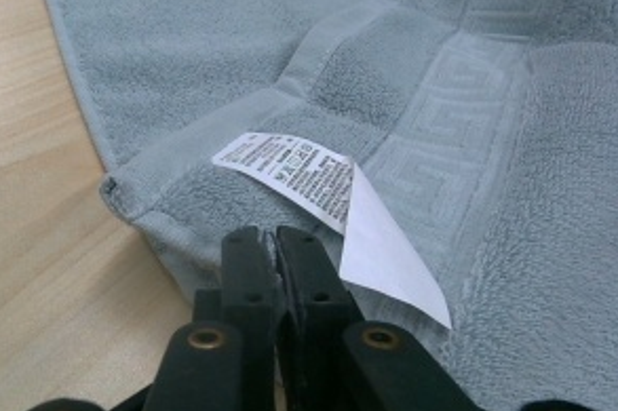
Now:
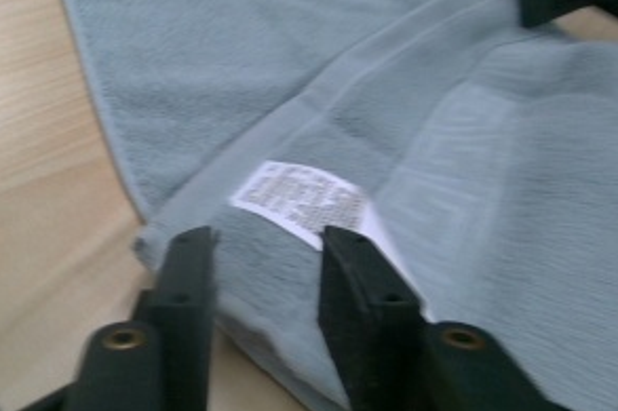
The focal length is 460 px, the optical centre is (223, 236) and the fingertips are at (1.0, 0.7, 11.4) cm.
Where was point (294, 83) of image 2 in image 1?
[286, 49]
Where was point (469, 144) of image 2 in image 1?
[467, 106]
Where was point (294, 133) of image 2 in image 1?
[274, 112]
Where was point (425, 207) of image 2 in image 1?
[417, 177]
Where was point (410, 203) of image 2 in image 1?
[401, 173]
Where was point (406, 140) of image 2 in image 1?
[397, 104]
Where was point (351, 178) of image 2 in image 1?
[338, 148]
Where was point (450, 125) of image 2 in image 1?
[446, 85]
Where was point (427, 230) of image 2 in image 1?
[419, 200]
